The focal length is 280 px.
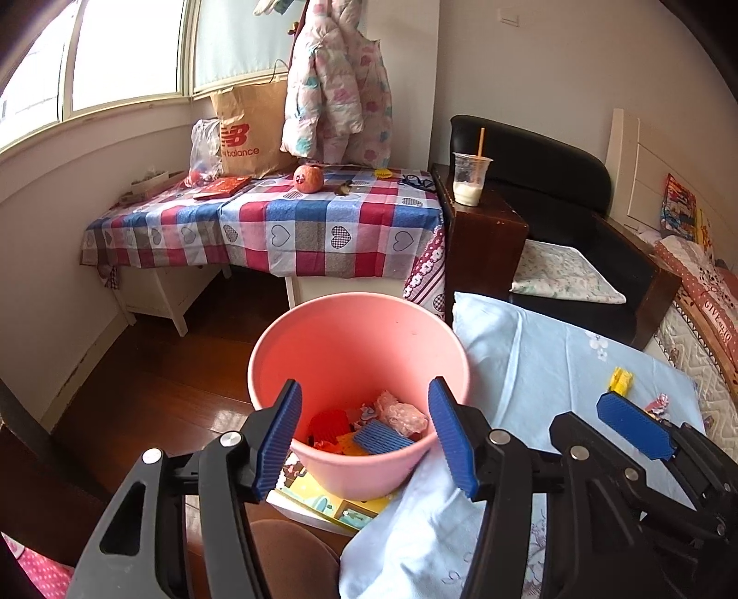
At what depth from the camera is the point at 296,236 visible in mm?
661

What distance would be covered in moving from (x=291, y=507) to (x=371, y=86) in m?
1.22

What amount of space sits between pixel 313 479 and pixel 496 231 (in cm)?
60.7

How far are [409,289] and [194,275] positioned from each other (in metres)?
0.89

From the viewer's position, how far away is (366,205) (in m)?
0.62

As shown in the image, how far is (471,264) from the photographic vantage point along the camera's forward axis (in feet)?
2.05

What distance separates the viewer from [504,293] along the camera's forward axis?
2.157 ft

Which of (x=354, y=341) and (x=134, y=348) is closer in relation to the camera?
(x=354, y=341)

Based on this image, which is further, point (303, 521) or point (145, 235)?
point (145, 235)

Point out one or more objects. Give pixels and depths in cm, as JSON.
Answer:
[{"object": "pink bin", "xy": [323, 337], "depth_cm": 37.3}]

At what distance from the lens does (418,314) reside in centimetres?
34.8

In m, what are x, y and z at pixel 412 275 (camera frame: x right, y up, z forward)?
(0.108, 0.091, 0.677)

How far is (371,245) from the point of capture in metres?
0.67

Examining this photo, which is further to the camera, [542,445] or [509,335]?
[509,335]

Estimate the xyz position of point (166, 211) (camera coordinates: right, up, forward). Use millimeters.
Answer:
(-596, 300, 649)

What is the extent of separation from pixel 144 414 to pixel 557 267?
56.55 inches

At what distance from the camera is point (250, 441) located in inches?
3.01

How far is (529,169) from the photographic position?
2.948 feet
